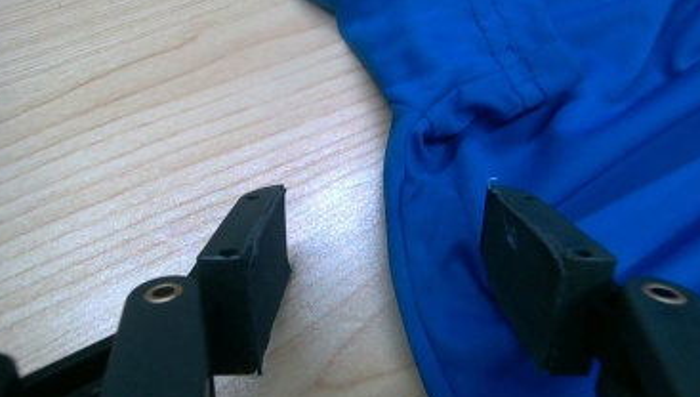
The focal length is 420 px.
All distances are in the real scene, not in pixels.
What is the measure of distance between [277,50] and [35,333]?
113 millimetres

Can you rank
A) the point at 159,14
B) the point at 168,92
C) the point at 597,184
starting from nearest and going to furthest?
the point at 597,184, the point at 168,92, the point at 159,14

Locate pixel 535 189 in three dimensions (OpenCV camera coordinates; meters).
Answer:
(0.048, -0.002, 0.109)

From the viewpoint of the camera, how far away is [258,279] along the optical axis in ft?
0.237

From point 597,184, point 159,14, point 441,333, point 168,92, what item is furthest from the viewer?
point 159,14

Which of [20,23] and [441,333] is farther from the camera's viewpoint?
[20,23]

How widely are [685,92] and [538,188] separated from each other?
0.220ft

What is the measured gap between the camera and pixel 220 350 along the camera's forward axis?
0.228 ft

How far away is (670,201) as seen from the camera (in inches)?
4.10

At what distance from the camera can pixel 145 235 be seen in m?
0.113

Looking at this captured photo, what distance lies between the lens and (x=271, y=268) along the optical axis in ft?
0.267

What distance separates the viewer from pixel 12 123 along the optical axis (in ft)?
0.432

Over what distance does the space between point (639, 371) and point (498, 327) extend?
0.108 ft

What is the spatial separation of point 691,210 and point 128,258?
0.474 feet

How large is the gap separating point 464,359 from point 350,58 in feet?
0.348

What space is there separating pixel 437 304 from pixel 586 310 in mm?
31

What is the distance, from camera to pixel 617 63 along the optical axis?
14.4cm

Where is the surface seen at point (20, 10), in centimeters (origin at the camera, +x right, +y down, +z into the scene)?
(-13.1, -7.5, 16.1)

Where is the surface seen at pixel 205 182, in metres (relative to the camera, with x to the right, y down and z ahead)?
(-0.043, -0.005, 0.122)

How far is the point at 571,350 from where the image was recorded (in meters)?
0.070

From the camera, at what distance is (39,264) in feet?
0.354

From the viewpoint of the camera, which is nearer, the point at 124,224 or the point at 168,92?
the point at 124,224

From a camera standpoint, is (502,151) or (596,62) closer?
(502,151)
